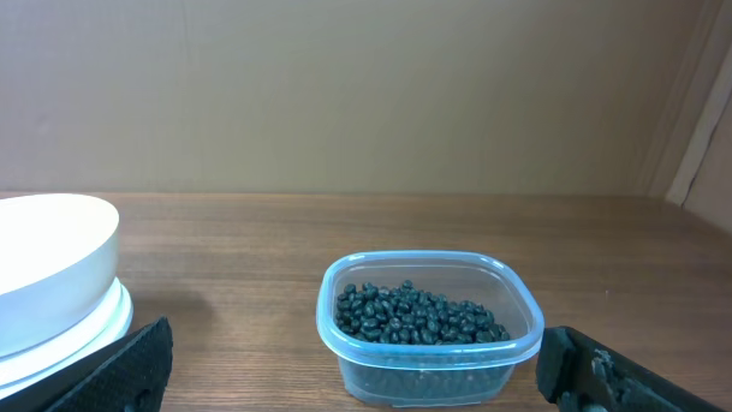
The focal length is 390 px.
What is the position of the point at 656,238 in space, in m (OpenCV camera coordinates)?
(0.401, 0.045, 0.537)

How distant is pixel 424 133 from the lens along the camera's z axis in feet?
1.987

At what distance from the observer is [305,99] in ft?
1.884

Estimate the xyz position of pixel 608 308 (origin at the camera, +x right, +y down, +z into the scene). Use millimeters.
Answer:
(248, 104, 399)

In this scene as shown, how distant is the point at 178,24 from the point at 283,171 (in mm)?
250

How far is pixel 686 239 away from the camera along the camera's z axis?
0.536 m

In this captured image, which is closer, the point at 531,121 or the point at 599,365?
the point at 599,365

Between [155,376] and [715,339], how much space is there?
18.62 inches

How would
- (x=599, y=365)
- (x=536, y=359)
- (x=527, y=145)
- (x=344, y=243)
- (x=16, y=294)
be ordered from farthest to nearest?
(x=527, y=145)
(x=344, y=243)
(x=536, y=359)
(x=16, y=294)
(x=599, y=365)

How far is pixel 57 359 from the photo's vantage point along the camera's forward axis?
0.911 feet

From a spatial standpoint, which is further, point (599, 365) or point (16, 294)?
point (16, 294)

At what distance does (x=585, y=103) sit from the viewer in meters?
0.595

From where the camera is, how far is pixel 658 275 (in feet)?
1.488

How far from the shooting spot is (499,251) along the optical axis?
491mm

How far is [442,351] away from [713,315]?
33.8cm

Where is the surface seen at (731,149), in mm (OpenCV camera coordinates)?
(534, -83, 570)

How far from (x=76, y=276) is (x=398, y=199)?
1.436 feet

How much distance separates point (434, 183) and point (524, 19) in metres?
0.268

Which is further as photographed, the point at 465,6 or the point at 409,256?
the point at 465,6

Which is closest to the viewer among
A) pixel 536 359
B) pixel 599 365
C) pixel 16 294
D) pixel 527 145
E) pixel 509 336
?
pixel 599 365

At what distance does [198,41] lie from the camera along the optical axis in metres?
0.533

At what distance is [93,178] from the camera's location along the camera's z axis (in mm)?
614

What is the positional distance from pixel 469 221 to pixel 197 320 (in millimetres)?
375
